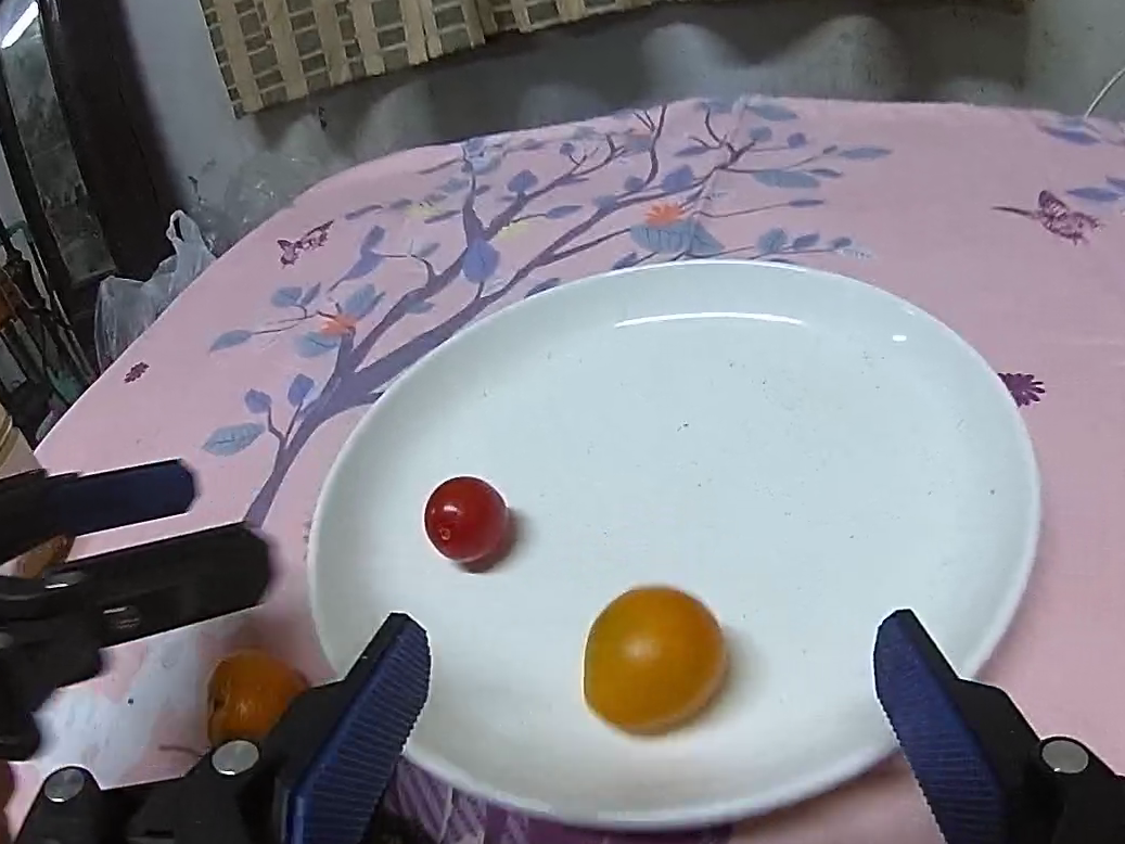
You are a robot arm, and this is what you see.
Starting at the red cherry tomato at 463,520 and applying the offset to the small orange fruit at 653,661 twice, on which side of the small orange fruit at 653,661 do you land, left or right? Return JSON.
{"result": "right"}

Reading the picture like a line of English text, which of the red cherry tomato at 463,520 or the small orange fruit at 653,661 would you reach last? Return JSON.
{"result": "the small orange fruit"}

